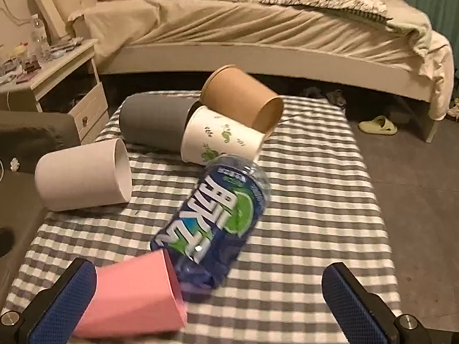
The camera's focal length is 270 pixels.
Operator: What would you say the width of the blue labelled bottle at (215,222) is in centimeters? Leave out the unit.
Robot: 6.0
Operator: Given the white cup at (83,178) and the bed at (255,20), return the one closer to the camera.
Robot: white cup
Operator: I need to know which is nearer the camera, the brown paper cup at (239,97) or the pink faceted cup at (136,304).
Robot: pink faceted cup
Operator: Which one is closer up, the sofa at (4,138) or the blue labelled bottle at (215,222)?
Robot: blue labelled bottle
